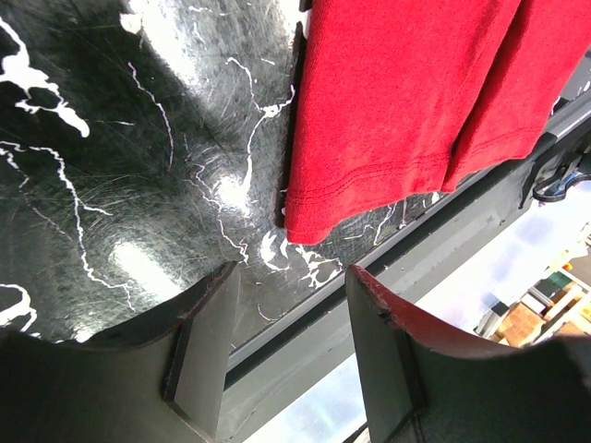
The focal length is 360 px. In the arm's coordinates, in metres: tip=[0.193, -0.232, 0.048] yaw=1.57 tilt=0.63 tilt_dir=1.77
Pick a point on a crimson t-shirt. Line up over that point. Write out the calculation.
Crimson t-shirt: pixel (397, 102)
Spot straight below the gripper: (245, 219)
Error right in the picture: about 0.084 m
Error up in the picture: about 0.041 m
Picture right, in the arm's axes = (cos(yaw), sin(yaw)) = (cos(1.57), sin(1.57)) = (0.001, 1.000)
Picture up, in the arm's axes = (-sin(yaw), cos(yaw)) = (-1.000, 0.001)
Move = error right * picture right + error up * picture up = 0.084 * (0.001, 1.000) + 0.041 * (-1.000, 0.001) = (-0.041, 0.084) m
Target = tip + move = (0.193, -0.232) + (-0.041, 0.084) = (0.152, -0.148) m
Length of the move = sqrt((-0.041)^2 + 0.084^2) = 0.093 m
Lined up already (within 0.02 m)? 0.093 >= 0.02, so no
